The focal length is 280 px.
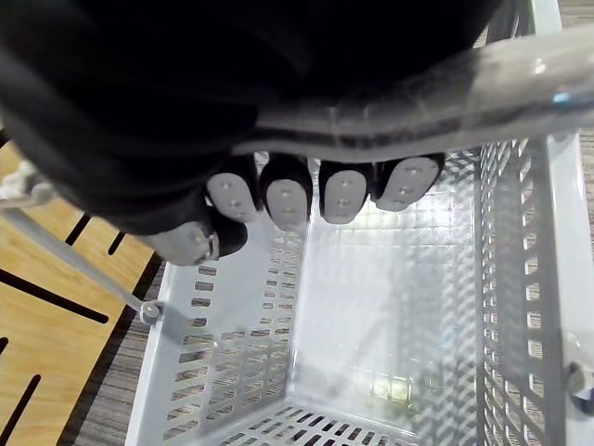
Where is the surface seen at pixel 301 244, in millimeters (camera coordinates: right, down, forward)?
(15, 14, 363)

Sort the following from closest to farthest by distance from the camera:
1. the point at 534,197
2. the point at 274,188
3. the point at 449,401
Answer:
1. the point at 274,188
2. the point at 534,197
3. the point at 449,401

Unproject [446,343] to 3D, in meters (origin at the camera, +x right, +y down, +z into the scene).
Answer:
(0.162, 0.113, 0.289)

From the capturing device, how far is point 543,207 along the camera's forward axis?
11.9 centimetres

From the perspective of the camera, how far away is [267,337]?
0.31m

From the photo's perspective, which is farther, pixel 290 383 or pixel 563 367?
pixel 290 383

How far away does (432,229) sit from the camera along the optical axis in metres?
0.32

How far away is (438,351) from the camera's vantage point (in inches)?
11.42

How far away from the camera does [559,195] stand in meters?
0.11

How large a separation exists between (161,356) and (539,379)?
0.711 feet

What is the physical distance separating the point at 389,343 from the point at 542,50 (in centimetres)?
31.1

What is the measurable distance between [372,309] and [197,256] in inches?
10.66

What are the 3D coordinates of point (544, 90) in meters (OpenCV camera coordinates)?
(0.044, -0.025, 0.048)

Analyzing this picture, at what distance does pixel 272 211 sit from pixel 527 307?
14.2cm

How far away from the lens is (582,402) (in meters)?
0.09

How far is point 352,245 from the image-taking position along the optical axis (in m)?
0.35

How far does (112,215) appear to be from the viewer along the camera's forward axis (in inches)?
2.70

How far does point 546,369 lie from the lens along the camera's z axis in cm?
11.1

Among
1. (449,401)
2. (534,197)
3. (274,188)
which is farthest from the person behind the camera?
(449,401)

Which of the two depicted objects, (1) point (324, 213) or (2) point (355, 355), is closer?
(1) point (324, 213)

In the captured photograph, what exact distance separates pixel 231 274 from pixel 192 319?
53mm
